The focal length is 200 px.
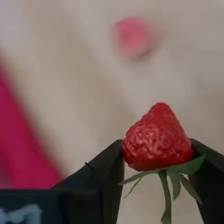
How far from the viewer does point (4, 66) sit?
23.4 centimetres

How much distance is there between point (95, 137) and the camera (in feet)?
0.615

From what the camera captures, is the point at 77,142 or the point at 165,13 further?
the point at 77,142

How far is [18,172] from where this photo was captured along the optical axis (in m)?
0.222

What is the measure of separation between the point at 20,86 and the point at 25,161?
0.078m

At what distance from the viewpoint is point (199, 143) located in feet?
0.309

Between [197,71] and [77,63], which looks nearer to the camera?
[197,71]

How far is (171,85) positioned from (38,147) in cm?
14.2

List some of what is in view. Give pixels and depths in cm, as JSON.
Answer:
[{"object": "red toy strawberry", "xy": [157, 138], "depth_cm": 8.3}]

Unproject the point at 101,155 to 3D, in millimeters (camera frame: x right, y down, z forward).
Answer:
(-4, 18, 84)

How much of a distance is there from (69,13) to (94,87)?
7.5cm

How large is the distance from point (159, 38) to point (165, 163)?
0.111 m

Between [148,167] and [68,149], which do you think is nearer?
[148,167]

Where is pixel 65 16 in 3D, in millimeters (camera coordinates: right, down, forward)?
(-43, -90, 196)

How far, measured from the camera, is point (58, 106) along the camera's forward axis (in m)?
0.204

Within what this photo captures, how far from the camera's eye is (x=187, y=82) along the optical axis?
149 millimetres

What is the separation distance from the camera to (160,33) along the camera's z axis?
0.157 meters

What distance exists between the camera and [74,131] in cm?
19.8
